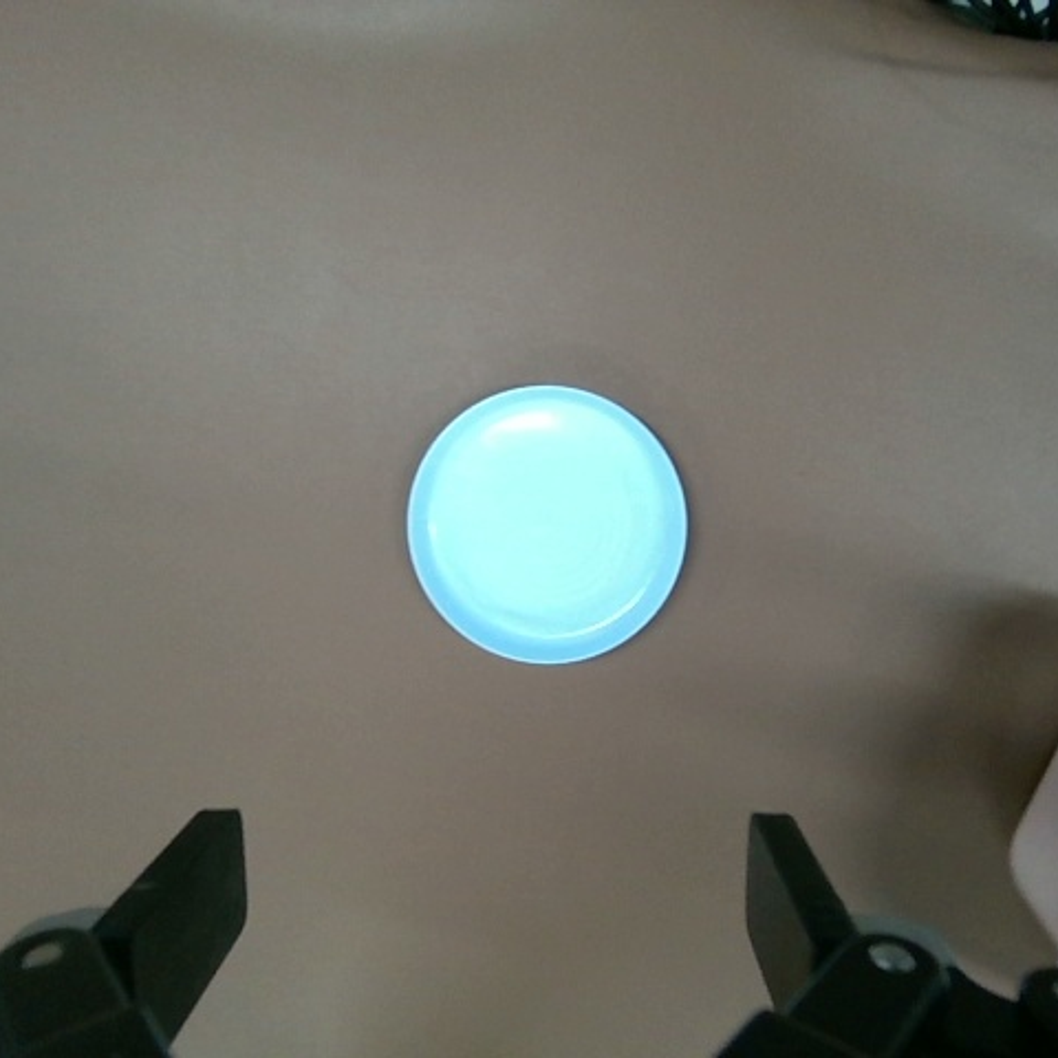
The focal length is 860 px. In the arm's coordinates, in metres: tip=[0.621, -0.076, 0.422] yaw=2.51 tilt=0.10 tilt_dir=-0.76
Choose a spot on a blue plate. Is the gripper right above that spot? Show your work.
Blue plate: at (545, 523)
Going straight down, the gripper lands at: (597, 583)
Error right in the picture ≈ -0.034 m
Error up in the picture ≈ 0.042 m
Picture right, in the arm's axes = (cos(yaw), sin(yaw)) = (cos(2.51), sin(2.51)) = (-0.807, 0.590)
Picture up, in the arm's axes = (-sin(yaw), cos(yaw)) = (-0.590, -0.807)
Move = error right × picture right + error up × picture up = -0.034 × (-0.807, 0.590) + 0.042 × (-0.590, -0.807) = (0.003, -0.054) m
New position = tip + move = (0.621, -0.076) + (0.003, -0.054) = (0.624, -0.130) m
Distance to move = √(0.003² + (-0.054)²) = 0.054 m
Lined up (within 0.02 m)? 0.054 ≥ 0.02, so no
